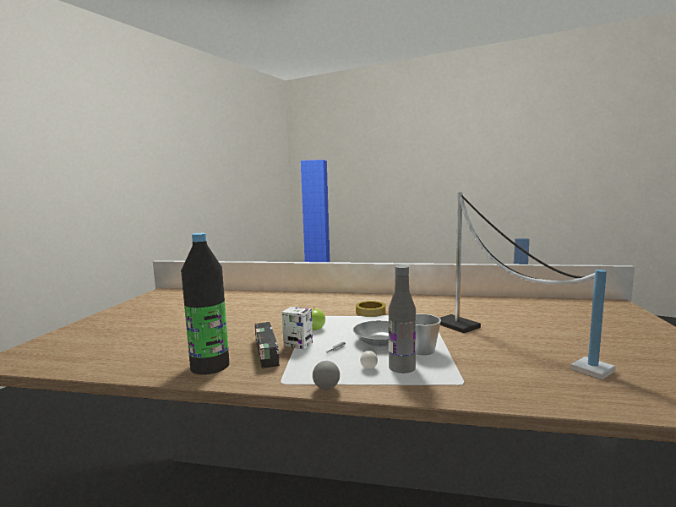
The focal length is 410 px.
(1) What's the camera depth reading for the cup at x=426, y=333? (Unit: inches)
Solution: 37.5
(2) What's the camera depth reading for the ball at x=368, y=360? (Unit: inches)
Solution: 34.9
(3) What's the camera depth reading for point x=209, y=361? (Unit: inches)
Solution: 35.5
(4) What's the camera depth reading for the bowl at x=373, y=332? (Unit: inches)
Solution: 43.6
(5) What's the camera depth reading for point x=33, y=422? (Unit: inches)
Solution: 86.1
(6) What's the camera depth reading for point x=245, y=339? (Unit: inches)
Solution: 43.7
